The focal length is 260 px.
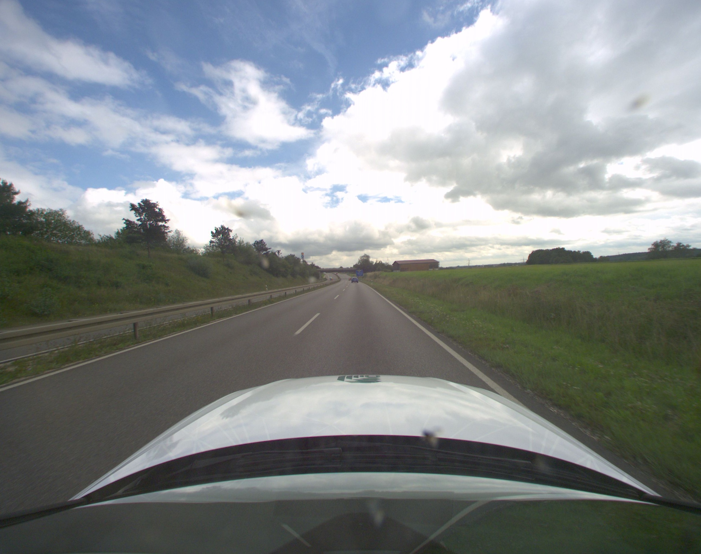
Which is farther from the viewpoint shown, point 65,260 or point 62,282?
point 65,260

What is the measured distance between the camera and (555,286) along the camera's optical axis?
10.2 metres

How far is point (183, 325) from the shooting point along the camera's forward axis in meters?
9.72

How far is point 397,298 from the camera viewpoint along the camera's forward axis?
17.5 metres

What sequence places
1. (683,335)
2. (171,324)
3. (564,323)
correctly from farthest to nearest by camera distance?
1. (171,324)
2. (564,323)
3. (683,335)

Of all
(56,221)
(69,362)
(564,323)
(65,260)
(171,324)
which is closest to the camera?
(69,362)

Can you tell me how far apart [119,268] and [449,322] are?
33453mm

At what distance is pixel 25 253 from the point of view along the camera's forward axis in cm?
2091

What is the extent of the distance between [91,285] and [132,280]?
4.78m

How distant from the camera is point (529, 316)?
879cm

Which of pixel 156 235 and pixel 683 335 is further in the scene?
pixel 156 235

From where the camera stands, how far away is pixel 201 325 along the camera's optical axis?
9330 millimetres

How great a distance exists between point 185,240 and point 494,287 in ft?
194

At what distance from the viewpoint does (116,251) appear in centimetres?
3139

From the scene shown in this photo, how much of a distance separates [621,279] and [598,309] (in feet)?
7.82

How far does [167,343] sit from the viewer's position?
6.60 m

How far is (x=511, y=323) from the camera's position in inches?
342

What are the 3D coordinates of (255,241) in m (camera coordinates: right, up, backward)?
(-28.43, 9.53, -74.72)

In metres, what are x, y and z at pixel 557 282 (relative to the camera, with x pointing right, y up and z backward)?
(7.97, -0.28, -10.35)

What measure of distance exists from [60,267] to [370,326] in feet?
89.6

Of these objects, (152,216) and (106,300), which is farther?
(152,216)

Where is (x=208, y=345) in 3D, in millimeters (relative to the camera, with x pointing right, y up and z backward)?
(-3498, -1649, -6222)

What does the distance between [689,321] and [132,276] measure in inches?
1430
